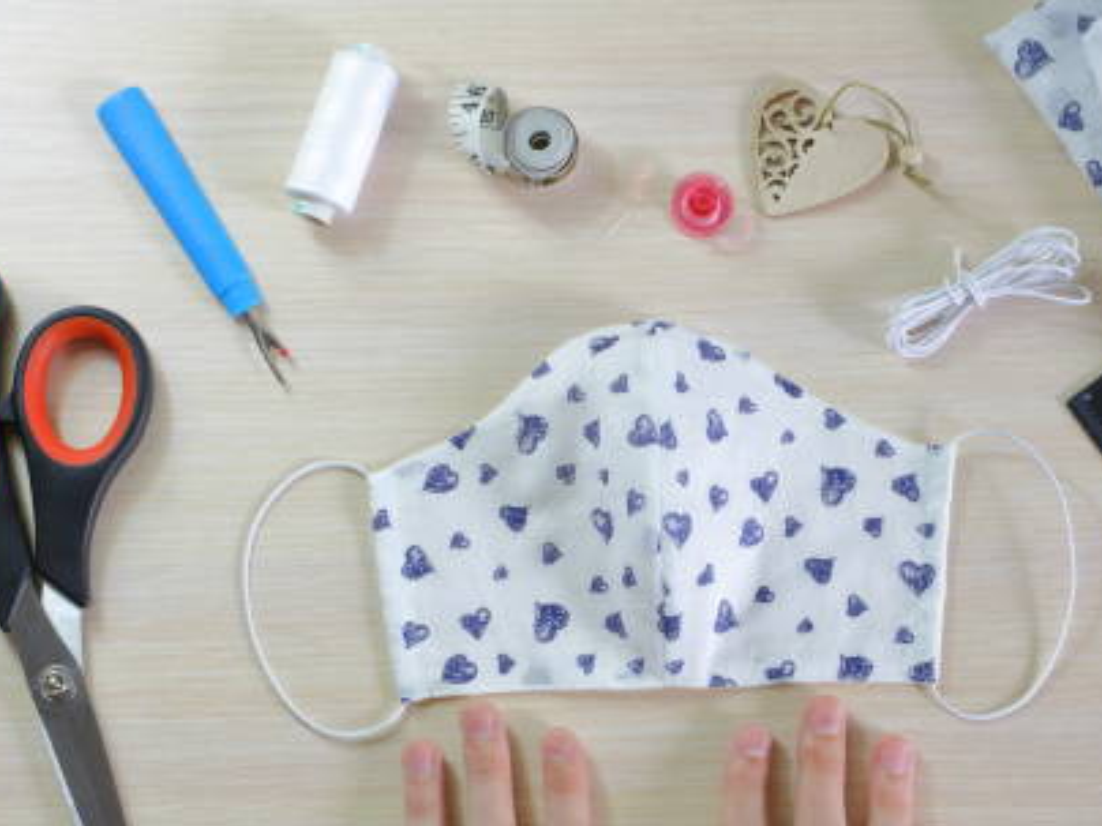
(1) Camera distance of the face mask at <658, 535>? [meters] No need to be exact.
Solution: Around 0.57 meters.
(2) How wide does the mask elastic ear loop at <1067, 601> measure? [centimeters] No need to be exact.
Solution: Around 5 centimeters.
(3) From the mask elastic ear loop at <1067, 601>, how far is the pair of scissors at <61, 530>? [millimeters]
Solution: Around 336 millimeters.
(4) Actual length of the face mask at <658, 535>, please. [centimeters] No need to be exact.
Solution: Around 27 centimeters.
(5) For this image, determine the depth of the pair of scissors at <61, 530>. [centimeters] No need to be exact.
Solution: Around 58 centimeters.
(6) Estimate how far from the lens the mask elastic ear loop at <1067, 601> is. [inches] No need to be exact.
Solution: Around 24 inches.
